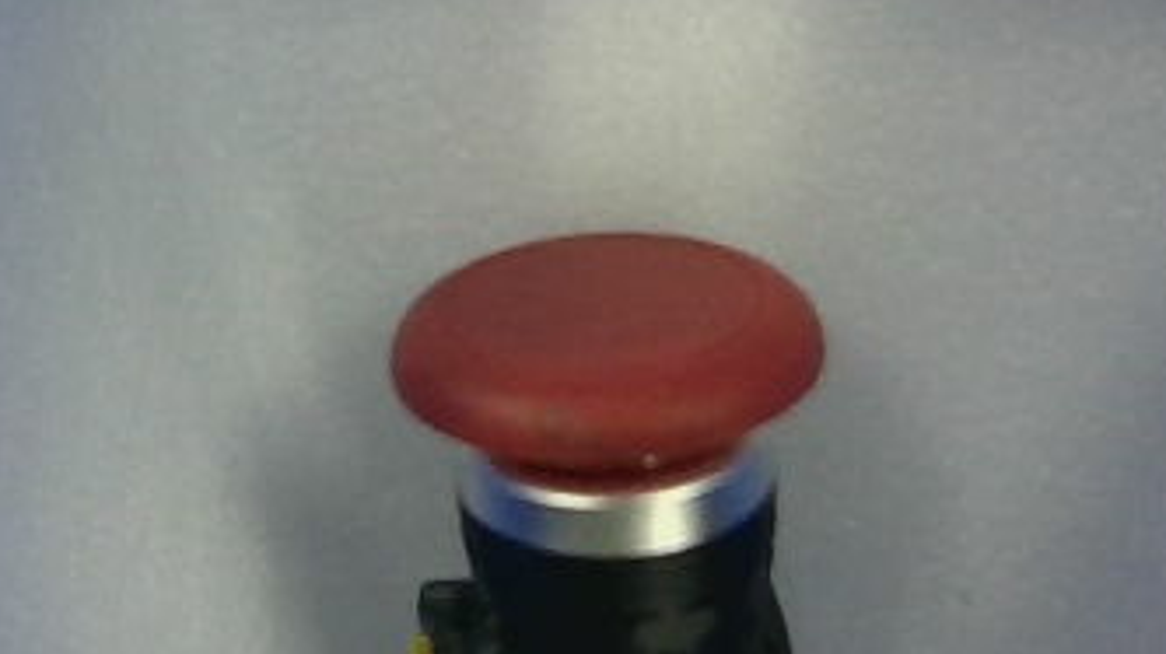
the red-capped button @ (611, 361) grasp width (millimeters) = 40
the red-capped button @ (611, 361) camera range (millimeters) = 142
